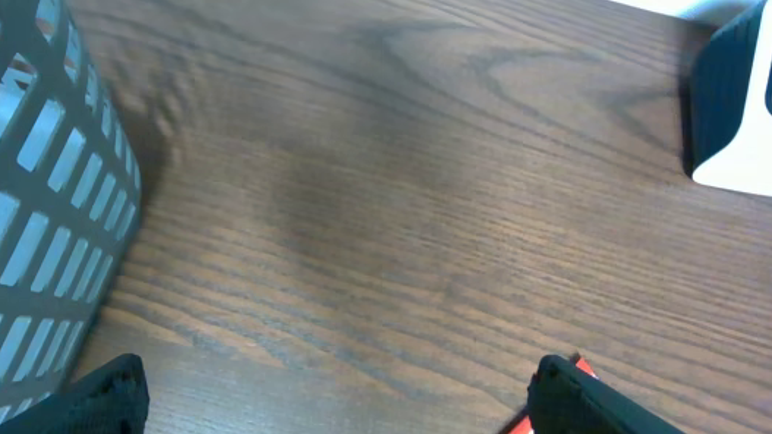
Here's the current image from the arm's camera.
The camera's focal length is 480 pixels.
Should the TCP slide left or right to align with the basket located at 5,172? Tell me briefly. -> Relative to my fingers, the basket located at 5,172 is on my left.
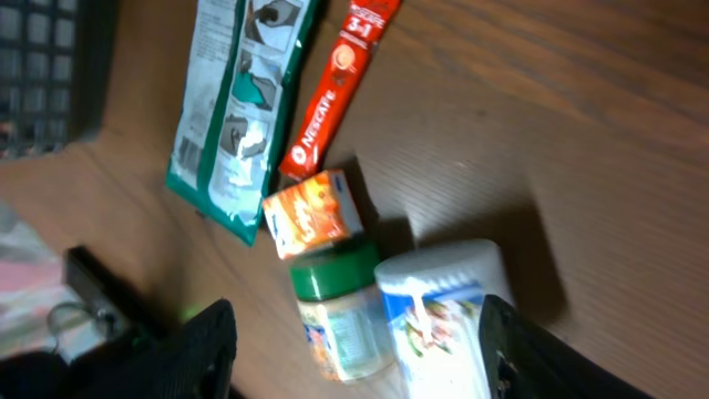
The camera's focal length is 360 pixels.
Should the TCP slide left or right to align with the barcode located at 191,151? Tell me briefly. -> Relative to my fingers, the barcode located at 191,151 is on my left.
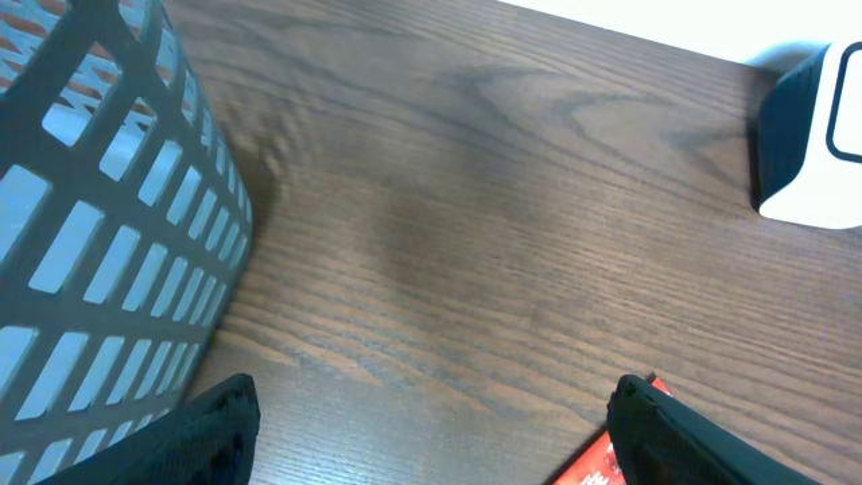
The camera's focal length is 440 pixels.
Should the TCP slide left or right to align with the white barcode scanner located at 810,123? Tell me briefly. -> Relative to my fingers, the white barcode scanner located at 810,123 is on my right.
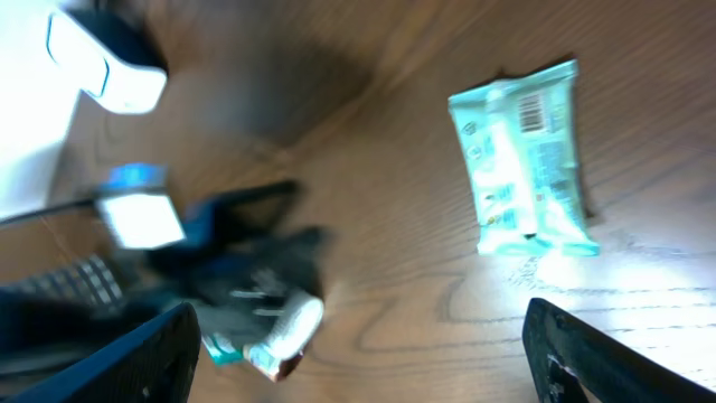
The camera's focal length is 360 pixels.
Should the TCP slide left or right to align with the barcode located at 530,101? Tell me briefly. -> Relative to my fingers, the barcode located at 530,101 is on my right.
